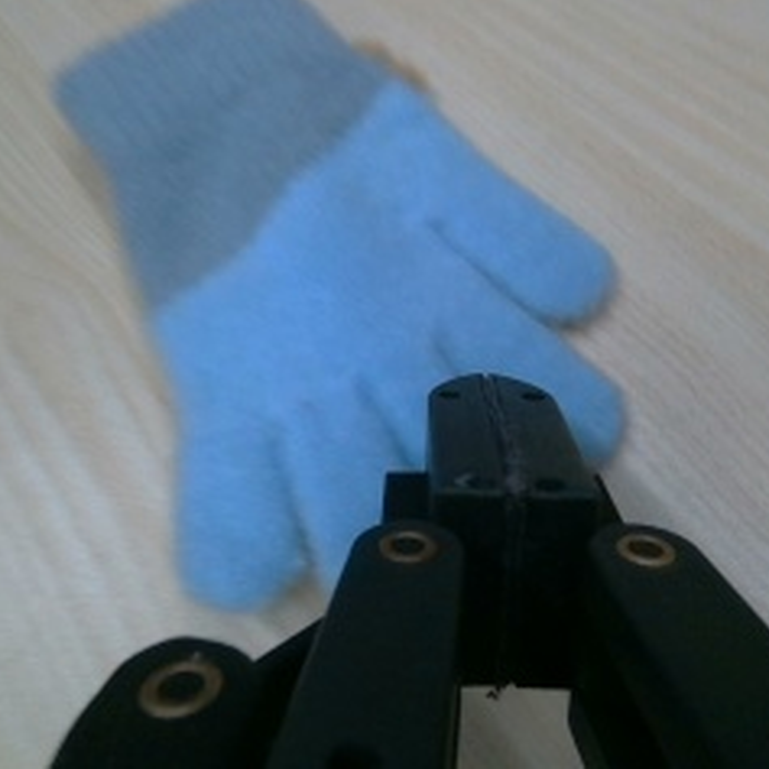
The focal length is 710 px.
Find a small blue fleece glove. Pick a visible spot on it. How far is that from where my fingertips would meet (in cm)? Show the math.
Where the fingertips would meet: at (469, 433), depth: about 11.2 cm
Small blue fleece glove: at (355, 267), depth: about 12.5 cm
Ahead = object depth - fingertip depth = 12.5 - 11.2 = 1.3 cm
Right of the fingertips: about -1.9 cm
Down from the fingertips: about -2.8 cm
Total distance = sqrt(ahead^2 + right^2 + down^2) = sqrt(1.3^2 + (-1.9)^2 + (-2.8)^2) = 3.6 cm
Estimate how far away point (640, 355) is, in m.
0.127
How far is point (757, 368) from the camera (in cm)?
12.4
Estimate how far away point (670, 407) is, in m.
0.123
